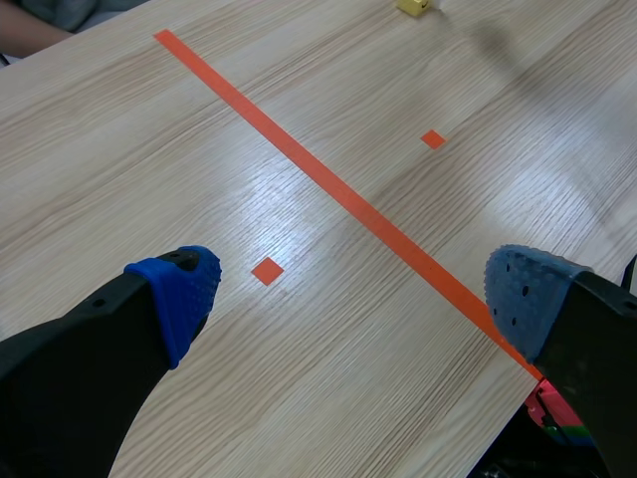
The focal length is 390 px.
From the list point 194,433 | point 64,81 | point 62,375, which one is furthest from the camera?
point 64,81

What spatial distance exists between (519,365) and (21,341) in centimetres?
32.0

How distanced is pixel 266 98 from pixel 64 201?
0.22 m

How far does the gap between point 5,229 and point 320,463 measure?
1.101 ft

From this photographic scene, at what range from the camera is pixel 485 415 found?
0.28 metres

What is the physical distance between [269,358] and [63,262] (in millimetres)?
198

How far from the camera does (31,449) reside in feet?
0.20

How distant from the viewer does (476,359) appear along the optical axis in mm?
302

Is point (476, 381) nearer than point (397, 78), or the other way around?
point (476, 381)

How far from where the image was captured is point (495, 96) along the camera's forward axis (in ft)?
1.40

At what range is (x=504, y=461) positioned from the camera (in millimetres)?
294

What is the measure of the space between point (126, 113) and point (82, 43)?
5.18 inches

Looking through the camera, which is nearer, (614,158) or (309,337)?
(309,337)

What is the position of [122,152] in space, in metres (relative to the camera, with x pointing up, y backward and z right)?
(0.093, -0.384, -0.196)

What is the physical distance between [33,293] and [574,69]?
1.956 feet

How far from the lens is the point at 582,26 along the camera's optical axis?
478 mm

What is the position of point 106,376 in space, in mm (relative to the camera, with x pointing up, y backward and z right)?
(-26, -77, -43)

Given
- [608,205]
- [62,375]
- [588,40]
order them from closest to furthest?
[62,375], [608,205], [588,40]

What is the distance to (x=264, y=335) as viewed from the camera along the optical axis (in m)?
0.31

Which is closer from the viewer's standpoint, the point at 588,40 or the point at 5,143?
the point at 5,143

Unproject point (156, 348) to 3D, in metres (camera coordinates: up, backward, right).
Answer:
(-0.024, -0.094, -0.040)

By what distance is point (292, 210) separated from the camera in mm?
358

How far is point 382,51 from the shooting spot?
45.3 centimetres
